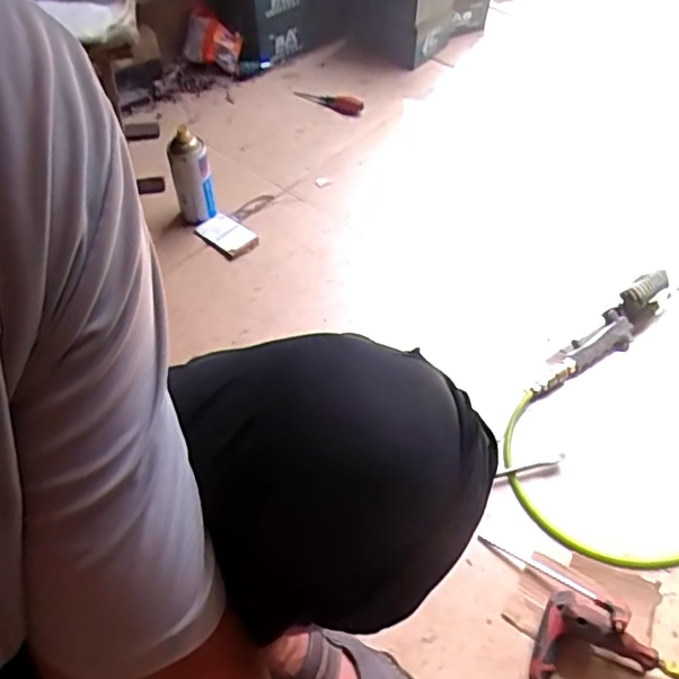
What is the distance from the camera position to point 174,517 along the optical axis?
0.910ft

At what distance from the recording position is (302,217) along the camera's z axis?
3.810ft

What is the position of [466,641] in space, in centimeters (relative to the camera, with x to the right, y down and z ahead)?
(14.4, 34.3, 73.9)

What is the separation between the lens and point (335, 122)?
1.37 m

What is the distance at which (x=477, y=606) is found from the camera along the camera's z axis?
760 mm

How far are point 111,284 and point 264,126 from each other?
123.5 cm

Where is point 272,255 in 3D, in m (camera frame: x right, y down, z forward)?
(-0.110, -0.138, 1.066)

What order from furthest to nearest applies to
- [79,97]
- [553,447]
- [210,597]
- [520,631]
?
[553,447] → [520,631] → [210,597] → [79,97]

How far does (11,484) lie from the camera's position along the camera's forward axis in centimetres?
23.0

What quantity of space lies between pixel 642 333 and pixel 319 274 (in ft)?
1.78

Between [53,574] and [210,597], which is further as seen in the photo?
[210,597]

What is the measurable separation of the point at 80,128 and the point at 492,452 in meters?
0.26

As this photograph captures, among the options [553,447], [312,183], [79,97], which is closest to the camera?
[79,97]

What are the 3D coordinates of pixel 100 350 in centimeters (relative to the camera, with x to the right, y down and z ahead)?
(-8.6, 0.4, 23.5)

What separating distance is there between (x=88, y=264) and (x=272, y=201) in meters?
0.98

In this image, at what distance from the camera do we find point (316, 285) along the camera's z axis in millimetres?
1074

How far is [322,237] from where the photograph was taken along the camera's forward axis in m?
1.13

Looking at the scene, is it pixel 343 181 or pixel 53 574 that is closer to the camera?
pixel 53 574

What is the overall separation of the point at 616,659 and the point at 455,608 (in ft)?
0.59

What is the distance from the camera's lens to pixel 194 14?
143.3 cm

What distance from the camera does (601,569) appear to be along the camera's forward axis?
77.0 cm

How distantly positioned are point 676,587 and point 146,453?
0.74m

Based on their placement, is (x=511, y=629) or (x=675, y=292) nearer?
(x=511, y=629)
